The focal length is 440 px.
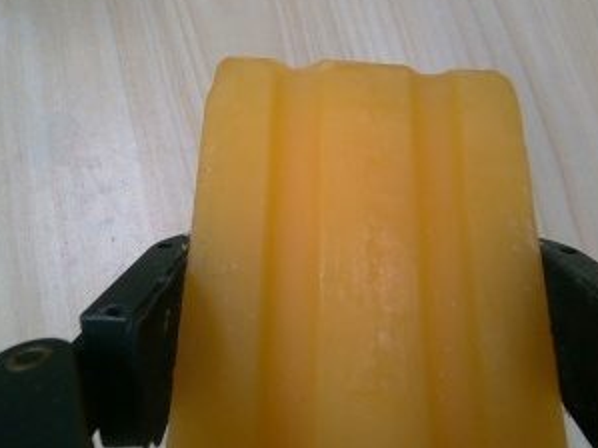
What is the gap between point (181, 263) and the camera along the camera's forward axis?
80mm

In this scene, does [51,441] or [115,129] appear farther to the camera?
[115,129]

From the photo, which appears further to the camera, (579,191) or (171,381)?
(579,191)

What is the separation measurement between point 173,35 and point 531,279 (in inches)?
7.77

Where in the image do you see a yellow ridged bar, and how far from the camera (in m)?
[363,235], 0.073 m

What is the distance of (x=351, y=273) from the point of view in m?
0.072

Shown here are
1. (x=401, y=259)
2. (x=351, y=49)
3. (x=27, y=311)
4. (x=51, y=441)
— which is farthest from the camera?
(x=351, y=49)

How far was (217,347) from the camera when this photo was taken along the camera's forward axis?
0.074 m

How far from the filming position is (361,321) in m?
0.070

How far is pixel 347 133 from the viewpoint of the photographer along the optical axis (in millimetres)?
77

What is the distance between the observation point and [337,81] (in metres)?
0.080

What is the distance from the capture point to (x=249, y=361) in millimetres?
73

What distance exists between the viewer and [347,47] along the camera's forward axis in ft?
0.683

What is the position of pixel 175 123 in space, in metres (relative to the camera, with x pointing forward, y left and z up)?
(0.202, 0.057, 0.047)

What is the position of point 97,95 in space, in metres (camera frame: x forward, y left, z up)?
(0.205, 0.094, 0.060)

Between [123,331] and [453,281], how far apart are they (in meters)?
0.051

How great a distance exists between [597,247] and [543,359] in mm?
148

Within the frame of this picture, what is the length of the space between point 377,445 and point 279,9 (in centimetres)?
20.3
